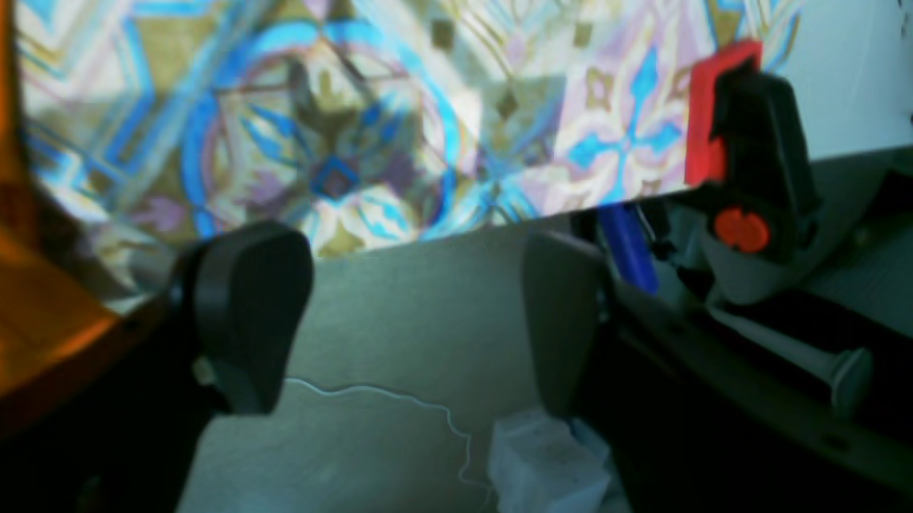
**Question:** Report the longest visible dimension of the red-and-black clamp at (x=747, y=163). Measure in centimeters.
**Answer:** 8.9 centimeters, roughly.

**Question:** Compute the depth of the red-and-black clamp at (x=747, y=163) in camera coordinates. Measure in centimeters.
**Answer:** 17.9 centimeters.

